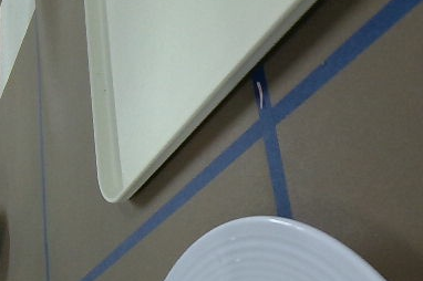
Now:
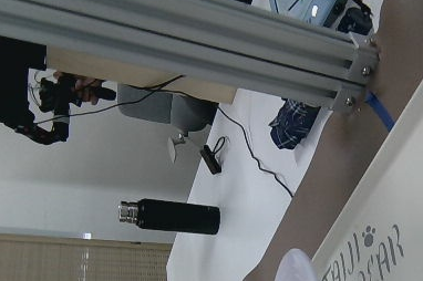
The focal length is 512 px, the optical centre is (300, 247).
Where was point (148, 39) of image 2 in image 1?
out of view
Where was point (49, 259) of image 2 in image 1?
out of view
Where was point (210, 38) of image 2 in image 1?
out of view
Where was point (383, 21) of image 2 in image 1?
out of view
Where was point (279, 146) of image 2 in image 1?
out of view
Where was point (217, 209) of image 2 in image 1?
out of view
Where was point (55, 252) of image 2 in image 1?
out of view
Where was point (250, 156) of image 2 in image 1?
out of view
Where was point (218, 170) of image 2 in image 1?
out of view
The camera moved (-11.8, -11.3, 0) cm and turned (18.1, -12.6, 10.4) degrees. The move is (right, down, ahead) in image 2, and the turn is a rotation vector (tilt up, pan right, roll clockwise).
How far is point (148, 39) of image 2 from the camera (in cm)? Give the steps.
In image 1: out of view, so can't triangulate
Estimated depth ≈ 40.0 cm
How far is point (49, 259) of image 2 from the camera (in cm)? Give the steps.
In image 1: out of view, so can't triangulate
Estimated depth ≈ 220.6 cm
